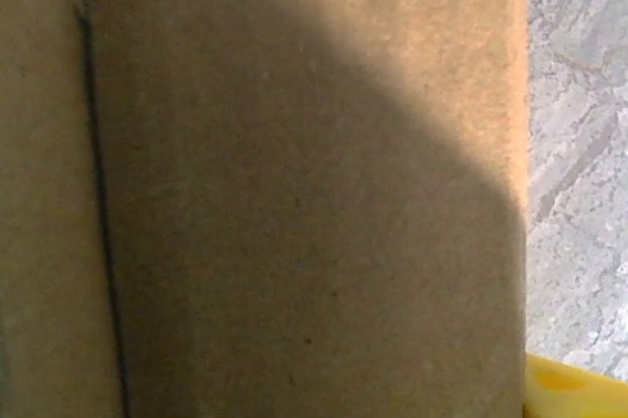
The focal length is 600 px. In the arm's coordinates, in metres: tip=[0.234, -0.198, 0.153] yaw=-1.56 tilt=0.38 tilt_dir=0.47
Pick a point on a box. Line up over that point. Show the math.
Box: at (214, 29)
Spot straight below the gripper: (355, 386)
Offset right in the picture ≈ -0.008 m
Offset up in the picture ≈ 0.051 m
Picture right, in the arm's axes = (cos(yaw), sin(yaw)) = (cos(-1.56), sin(-1.56)) = (0.011, -1.000)
Picture up, in the arm's axes = (-sin(yaw), cos(yaw)) = (1.000, 0.011)
Move = offset right × picture right + offset up × picture up = -0.008 × (0.011, -1.000) + 0.051 × (1.000, 0.011) = (0.051, 0.009) m
New position = tip + move = (0.234, -0.198) + (0.051, 0.009) = (0.285, -0.189) m
Distance to move = √(0.051² + 0.009²) = 0.052 m
Lined up before moving (within 0.02 m)? 0.052 ≥ 0.02, so no
